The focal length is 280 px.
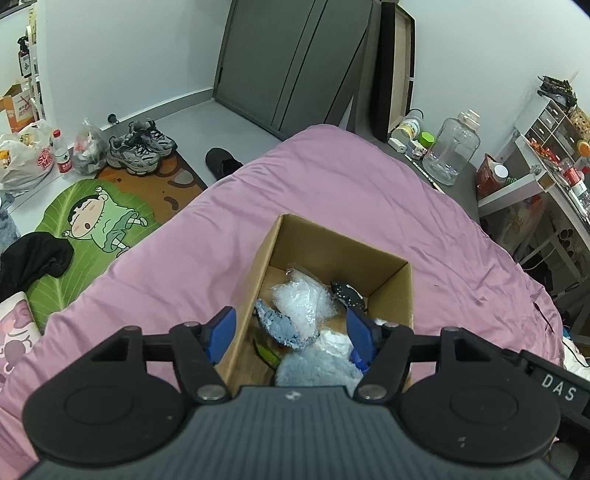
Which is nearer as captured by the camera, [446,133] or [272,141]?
[446,133]

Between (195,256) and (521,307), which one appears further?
(521,307)

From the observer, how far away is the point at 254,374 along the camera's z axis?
25.4 cm

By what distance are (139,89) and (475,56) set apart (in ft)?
4.518

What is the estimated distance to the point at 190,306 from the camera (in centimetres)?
27.9

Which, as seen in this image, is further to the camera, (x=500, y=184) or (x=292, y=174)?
(x=500, y=184)

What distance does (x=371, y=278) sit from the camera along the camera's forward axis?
31.4 centimetres

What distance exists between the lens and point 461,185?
2.347 feet

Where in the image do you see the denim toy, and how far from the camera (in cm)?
[278,325], 22.7 cm

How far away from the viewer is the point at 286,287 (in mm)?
282

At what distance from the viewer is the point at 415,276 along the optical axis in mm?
398

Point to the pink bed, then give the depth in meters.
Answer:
(332, 185), 0.458 meters

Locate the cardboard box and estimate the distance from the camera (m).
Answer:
(334,242), 0.287 m

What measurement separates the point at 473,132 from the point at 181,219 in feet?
2.355

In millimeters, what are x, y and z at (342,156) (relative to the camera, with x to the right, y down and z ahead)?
(99, -178, 518)

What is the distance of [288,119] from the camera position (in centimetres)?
124.7

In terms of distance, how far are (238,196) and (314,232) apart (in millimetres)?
156

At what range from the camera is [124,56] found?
761mm

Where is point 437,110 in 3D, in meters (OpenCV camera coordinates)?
(0.552, -0.514, 0.844)

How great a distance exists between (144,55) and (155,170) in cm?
54.5
